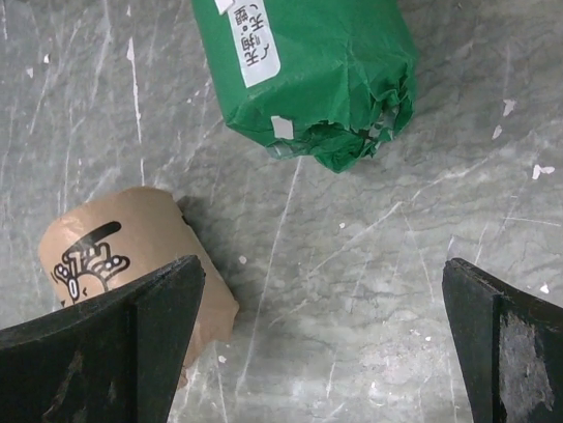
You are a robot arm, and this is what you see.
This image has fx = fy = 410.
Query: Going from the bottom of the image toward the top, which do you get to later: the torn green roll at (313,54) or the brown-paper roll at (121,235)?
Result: the torn green roll
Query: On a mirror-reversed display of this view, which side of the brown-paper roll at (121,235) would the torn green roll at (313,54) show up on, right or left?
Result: left
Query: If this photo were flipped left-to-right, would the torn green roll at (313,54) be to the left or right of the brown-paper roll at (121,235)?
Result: left
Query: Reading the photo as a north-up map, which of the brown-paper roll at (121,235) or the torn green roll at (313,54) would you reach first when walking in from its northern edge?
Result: the torn green roll
